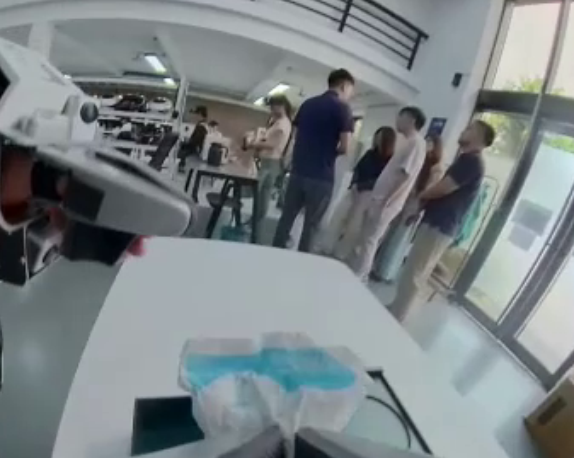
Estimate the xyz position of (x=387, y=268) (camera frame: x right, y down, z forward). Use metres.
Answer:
(1.107, 0.397, 2.707)

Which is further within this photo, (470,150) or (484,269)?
(484,269)

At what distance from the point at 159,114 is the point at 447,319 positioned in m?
4.262

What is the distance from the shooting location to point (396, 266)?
107.53 inches

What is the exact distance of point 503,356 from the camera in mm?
1993

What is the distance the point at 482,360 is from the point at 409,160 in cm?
193.9

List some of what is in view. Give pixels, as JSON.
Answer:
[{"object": "dark green box", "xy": [167, 421]}, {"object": "soft packet", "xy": [268, 377]}]

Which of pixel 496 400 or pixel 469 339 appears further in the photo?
pixel 469 339

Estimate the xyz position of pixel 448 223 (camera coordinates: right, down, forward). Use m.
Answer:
(1.071, -0.078, 1.585)

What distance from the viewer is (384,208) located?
2.138m

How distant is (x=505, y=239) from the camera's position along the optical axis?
251.4 cm

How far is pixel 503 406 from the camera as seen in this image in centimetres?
132.3

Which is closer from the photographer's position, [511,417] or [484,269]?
[511,417]

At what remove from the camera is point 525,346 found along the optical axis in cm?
196.3

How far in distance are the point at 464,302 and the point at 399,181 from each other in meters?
2.011

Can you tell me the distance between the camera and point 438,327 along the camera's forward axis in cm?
220.8

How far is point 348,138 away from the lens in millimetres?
1867

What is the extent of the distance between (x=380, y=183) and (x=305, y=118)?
809 mm
